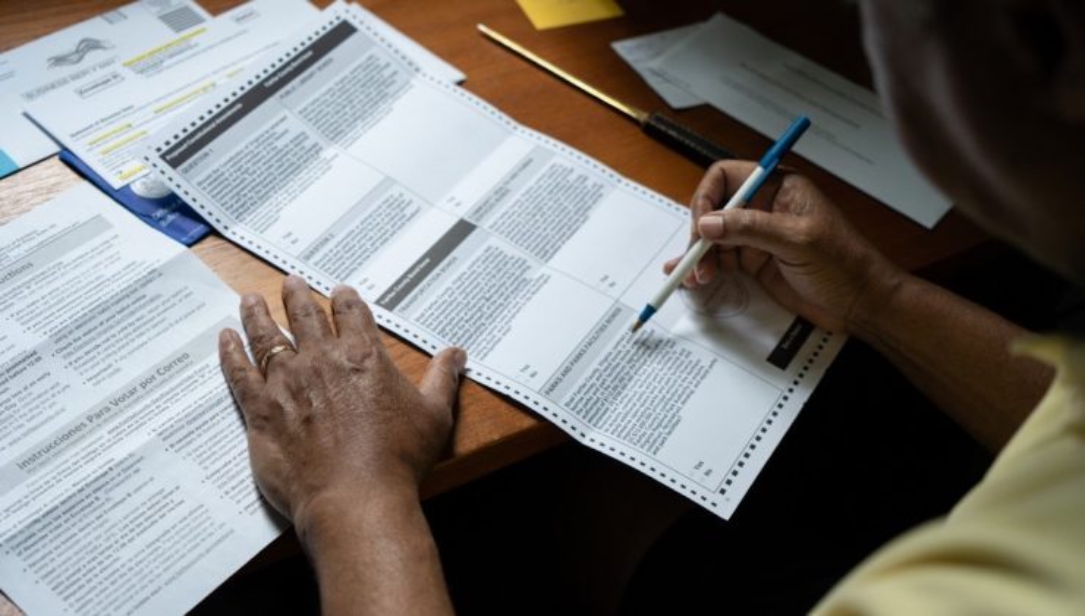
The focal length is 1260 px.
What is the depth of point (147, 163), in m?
0.663
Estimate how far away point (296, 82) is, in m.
0.715
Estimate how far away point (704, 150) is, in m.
0.730
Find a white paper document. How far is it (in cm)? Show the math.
Pixel: (499, 257)
Opposite edges: (217, 99), (786, 427)
Size in pixels = sqrt((786 - 217)**2 + (427 - 99)**2) = 657 px
Real size ~ 35.0 cm
Distance = focal length * real size / size in pixels = 1260 * 35.0 / 657 = 67.1 cm
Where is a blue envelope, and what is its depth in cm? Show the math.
Pixel: (148, 203)
Opposite edges: (60, 154), (206, 233)
Size in pixels = sqrt((206 - 60)**2 + (233 - 154)**2) = 166 px
Real size ~ 8.7 cm
Distance = focal length * real size / size in pixels = 1260 * 8.7 / 166 = 66.0 cm
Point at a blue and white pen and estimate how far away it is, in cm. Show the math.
Pixel: (733, 201)
Opposite edges: (634, 330), (805, 116)
Size in pixels = sqrt((805 - 634)**2 + (330 - 116)**2) = 274 px
Real size ~ 14.7 cm
Distance = focal length * real size / size in pixels = 1260 * 14.7 / 274 = 67.6 cm
